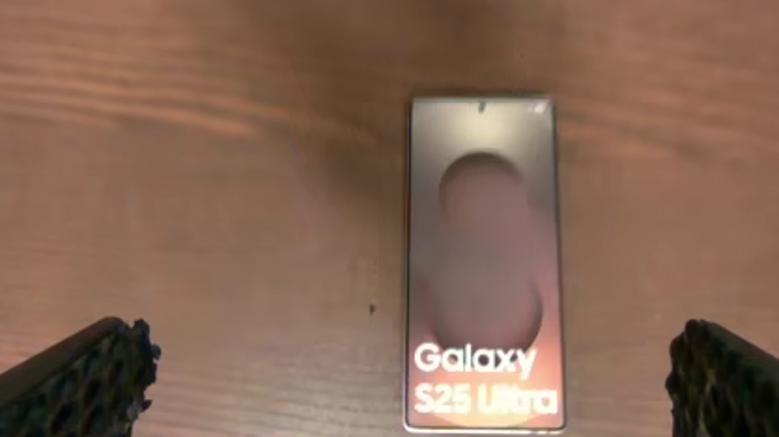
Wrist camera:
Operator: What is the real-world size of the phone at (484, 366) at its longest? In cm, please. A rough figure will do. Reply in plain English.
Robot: Looks like 16cm.
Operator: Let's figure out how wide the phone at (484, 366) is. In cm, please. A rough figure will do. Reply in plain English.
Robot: Somewhere near 7cm.
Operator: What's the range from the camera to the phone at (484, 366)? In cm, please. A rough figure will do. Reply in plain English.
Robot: Its depth is about 29cm.
